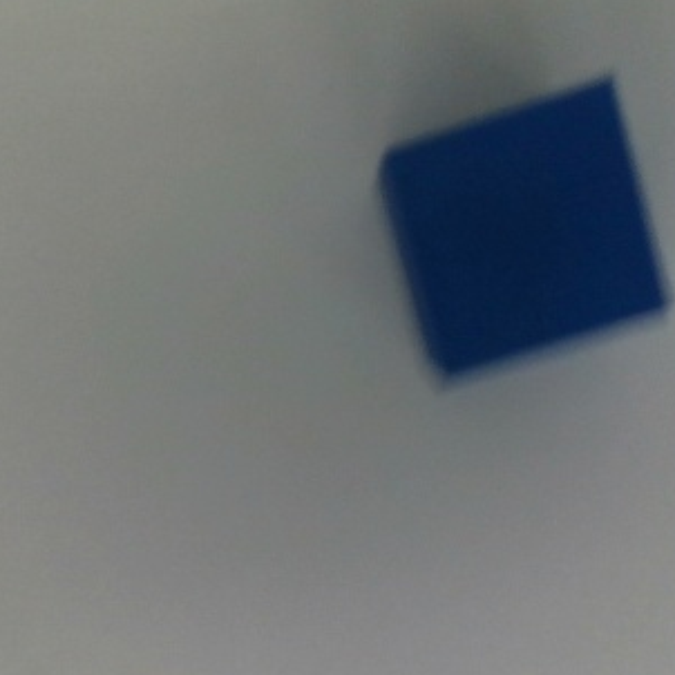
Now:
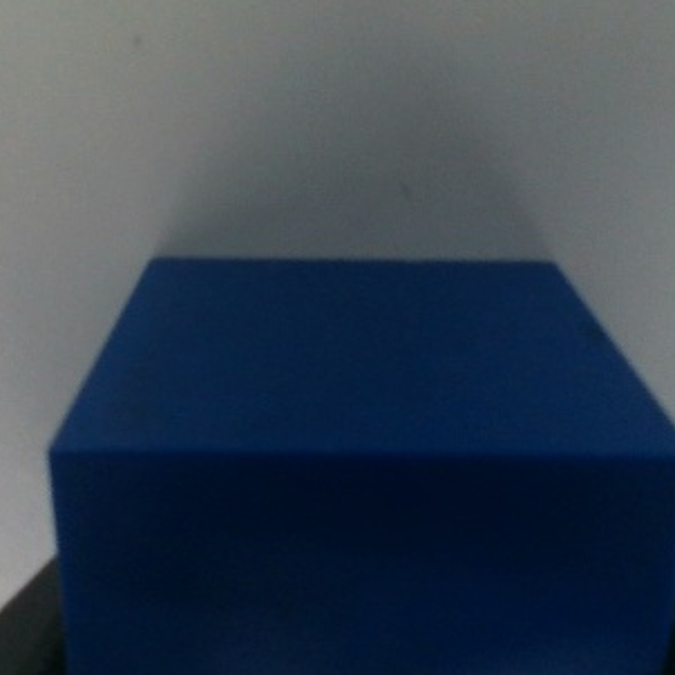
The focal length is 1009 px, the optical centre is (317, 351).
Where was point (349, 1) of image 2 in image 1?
[414, 90]
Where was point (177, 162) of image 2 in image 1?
[350, 180]
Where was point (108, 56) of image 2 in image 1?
[311, 139]
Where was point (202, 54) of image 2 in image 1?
[353, 128]
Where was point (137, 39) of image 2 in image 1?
[323, 128]
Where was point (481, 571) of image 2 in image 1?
[529, 242]
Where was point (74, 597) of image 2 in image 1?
on the gripper
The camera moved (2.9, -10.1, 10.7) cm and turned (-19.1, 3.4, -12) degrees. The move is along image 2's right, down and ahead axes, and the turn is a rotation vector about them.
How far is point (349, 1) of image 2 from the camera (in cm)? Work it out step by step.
Same point in image 1: (414, 90)
Lens distortion: small
Without the rotation = (414, 90) rotated by (19.1, -3.4, 12) degrees = (463, -288)
Parallax in y = -288 - 1 = -289 px
Pixels from centre = -288 - 351 = -639 px
Depth = (focal length * move down - pixels from centre * move ahead) / parallax = (1009 * (-10.1) - (-639) * 10.7) / (-289) = (-10190.9 - (-6837.3)) / (-289) = -3353.6 / (-289) = 11.6 cm
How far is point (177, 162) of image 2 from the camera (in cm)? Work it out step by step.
Same point in image 1: (350, 180)
Lens distortion: small
Without the rotation = (350, 180) rotated by (19.1, -3.4, 12) degrees = (368, -193)
Parallax in y = -193 - 162 = -355 px
Pixels from centre = -193 - 351 = -544 px
Depth = (focal length * move down - pixels from centre * move ahead) / parallax = (1009 * (-10.1) - (-544) * 10.7) / (-355) = (-10190.9 - (-5820.8)) / (-355) = -4370.1 / (-355) = 12.3 cm
